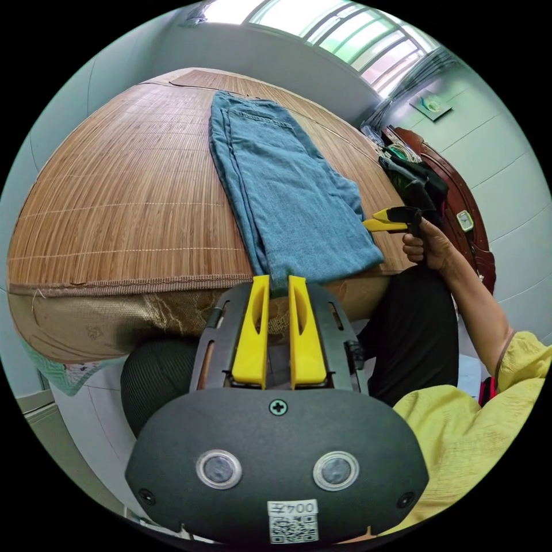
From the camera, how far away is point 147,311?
0.387ft

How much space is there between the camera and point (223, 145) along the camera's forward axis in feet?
0.65

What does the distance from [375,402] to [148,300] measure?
0.17 meters

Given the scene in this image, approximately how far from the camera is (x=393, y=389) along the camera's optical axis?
0.704 ft

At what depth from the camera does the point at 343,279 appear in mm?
237

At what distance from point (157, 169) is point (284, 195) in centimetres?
18.5

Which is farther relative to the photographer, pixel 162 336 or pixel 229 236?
pixel 229 236

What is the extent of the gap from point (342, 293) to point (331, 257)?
67 mm

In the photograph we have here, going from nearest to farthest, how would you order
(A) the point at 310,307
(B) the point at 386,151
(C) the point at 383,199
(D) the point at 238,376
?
(D) the point at 238,376
(A) the point at 310,307
(C) the point at 383,199
(B) the point at 386,151

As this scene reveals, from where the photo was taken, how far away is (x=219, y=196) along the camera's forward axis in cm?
17.9

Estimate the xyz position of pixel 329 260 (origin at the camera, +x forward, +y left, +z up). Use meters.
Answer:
(0.209, -0.068, 0.028)

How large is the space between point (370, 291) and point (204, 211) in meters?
0.30

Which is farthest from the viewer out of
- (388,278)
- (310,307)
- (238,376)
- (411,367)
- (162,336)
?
(388,278)

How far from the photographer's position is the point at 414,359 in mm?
208

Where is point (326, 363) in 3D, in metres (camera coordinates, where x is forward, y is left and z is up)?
(0.066, -0.022, -0.037)

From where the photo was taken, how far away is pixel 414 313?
0.24 metres

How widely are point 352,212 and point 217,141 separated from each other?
274 mm

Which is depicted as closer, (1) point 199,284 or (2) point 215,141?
(1) point 199,284

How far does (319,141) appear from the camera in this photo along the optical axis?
1.317 ft

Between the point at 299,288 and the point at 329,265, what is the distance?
111 millimetres

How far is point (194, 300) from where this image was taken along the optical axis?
14.2 cm

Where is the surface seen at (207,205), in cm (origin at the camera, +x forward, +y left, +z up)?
(16.9, 8.3, 8.9)

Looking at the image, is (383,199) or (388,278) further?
(383,199)
